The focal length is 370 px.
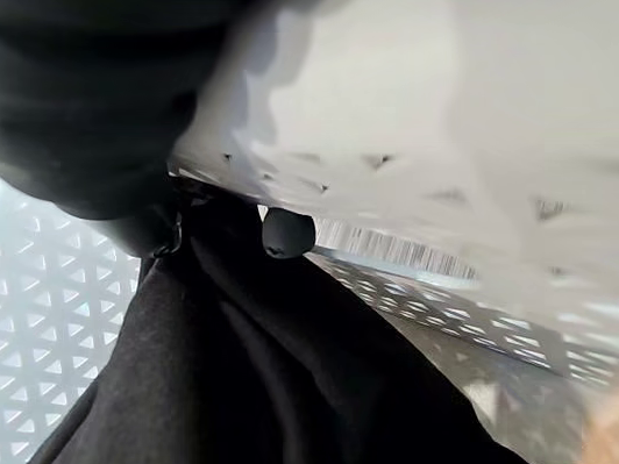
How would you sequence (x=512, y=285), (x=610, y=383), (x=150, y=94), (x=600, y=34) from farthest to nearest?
(x=610, y=383)
(x=512, y=285)
(x=150, y=94)
(x=600, y=34)

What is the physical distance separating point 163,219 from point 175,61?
0.159 ft

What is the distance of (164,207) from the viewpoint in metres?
0.090

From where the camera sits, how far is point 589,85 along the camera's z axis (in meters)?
0.035

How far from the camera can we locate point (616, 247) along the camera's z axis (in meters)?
0.051

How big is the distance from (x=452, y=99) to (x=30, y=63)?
4.8 centimetres

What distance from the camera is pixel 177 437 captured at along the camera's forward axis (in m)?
0.061

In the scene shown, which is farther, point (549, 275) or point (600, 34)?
point (549, 275)

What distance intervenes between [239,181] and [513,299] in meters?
0.074

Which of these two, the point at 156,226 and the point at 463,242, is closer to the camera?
the point at 463,242

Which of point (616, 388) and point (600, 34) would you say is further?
point (616, 388)

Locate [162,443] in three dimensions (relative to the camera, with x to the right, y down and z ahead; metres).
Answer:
(-0.025, 0.036, 0.060)

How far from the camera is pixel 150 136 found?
2.44 inches

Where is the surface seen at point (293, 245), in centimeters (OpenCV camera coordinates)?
(-0.4, 0.4, 10.2)

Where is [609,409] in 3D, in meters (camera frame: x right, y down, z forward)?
(0.134, 0.080, 0.161)

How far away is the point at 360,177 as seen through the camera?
0.204 ft

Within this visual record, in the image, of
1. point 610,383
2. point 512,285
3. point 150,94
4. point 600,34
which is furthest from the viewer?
point 610,383

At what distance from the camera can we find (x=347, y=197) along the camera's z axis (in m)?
0.071

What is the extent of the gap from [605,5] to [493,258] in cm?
5.0

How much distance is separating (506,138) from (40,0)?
51 millimetres

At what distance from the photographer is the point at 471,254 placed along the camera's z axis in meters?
0.073

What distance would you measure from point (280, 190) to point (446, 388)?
0.064 metres

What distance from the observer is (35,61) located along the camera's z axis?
0.043 metres
